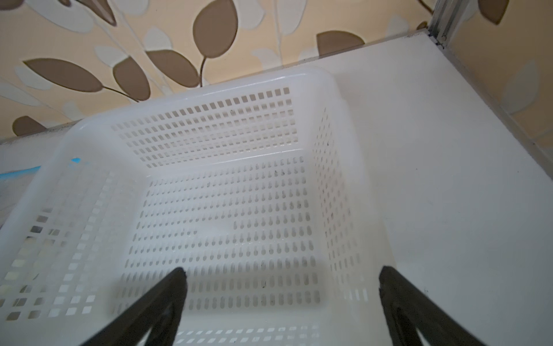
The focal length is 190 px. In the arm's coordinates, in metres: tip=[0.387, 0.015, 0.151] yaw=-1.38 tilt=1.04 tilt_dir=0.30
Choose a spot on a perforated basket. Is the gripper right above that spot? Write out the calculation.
Perforated basket: pixel (216, 180)
Where the gripper would land: (304, 290)
Gap right in the image ~ -0.126 m
Gap up in the image ~ 0.136 m
Image right, in the arm's axes = (cos(yaw), sin(yaw)) = (cos(-1.38), sin(-1.38)) = (0.190, -0.982)
Image up, in the arm's axes = (-sin(yaw), cos(yaw)) = (0.982, 0.190)
Move = gap right * image right + gap up * image up = -0.126 * (0.190, -0.982) + 0.136 * (0.982, 0.190) = (0.110, 0.150) m
Target = tip + move = (0.387, 0.015) + (0.110, 0.150) = (0.497, 0.165) m
Distance to move = sqrt(0.110**2 + 0.150**2) = 0.186 m
Lined up (within 0.02 m)? 0.186 >= 0.02, so no
